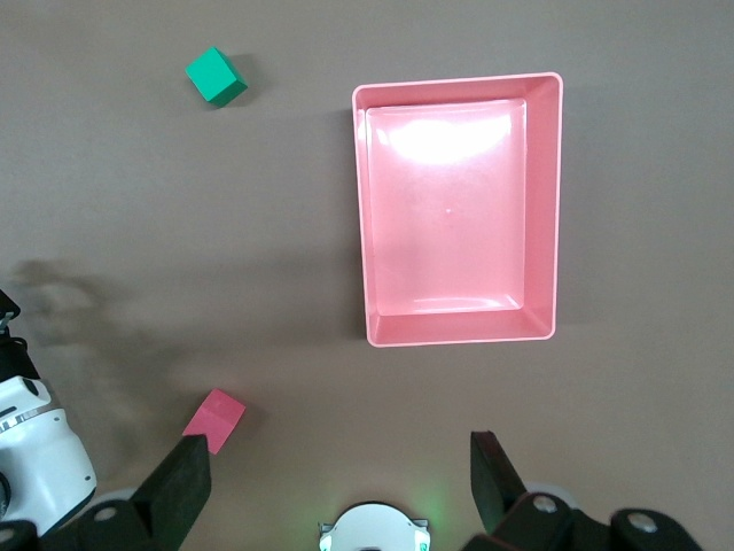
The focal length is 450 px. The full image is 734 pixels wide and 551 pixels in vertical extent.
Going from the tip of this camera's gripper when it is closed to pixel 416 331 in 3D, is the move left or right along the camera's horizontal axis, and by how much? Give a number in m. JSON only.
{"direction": "right", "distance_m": 0.075}

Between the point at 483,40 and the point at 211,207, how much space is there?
0.439 meters

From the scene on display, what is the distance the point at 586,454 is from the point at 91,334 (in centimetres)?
81.6

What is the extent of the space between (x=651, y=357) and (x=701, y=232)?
0.196 m

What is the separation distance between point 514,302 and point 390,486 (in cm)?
36.9

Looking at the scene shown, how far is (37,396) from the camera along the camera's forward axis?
485mm

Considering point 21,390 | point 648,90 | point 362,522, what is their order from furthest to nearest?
1. point 362,522
2. point 648,90
3. point 21,390

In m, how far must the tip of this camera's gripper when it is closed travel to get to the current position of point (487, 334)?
0.455

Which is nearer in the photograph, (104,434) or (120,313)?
(120,313)

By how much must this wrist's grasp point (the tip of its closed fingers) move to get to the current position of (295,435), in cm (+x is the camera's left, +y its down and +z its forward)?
(11.1, 19.9, 56.1)

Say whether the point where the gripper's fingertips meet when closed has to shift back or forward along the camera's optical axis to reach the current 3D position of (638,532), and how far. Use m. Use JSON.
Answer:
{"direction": "back", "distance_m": 0.072}

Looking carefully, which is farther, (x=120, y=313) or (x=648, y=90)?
(x=120, y=313)

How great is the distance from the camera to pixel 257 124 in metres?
0.617

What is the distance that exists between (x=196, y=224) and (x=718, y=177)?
29.17 inches

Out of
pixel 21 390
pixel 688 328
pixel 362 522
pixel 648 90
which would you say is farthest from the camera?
pixel 362 522

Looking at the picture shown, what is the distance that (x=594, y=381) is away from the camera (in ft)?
2.242

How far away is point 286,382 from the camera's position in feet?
2.309

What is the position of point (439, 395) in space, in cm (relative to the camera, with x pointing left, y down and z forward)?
(-11.0, 18.6, 69.9)

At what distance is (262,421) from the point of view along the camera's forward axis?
72.1 cm

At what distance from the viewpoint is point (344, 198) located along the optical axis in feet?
2.084

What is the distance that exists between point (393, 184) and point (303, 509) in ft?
1.850

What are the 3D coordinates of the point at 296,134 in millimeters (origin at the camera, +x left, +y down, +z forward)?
(102, -199, 618)

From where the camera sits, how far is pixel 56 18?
1.950 ft

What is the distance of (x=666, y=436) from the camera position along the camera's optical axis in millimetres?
700

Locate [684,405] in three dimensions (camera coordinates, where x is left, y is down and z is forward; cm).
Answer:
(-49.1, 20.1, 68.7)

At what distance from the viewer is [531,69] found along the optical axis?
0.587 metres

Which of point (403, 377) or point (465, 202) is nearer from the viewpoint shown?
point (465, 202)
